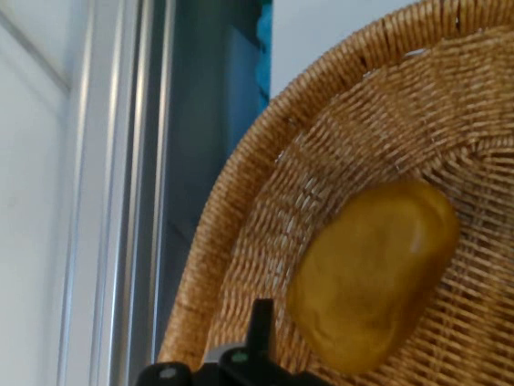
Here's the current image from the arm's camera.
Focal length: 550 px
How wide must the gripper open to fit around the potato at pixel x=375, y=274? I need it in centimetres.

About 5.6 centimetres across.

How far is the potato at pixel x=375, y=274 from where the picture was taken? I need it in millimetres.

That's 226 millimetres.

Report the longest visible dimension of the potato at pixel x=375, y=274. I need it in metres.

Estimated 0.087 metres.

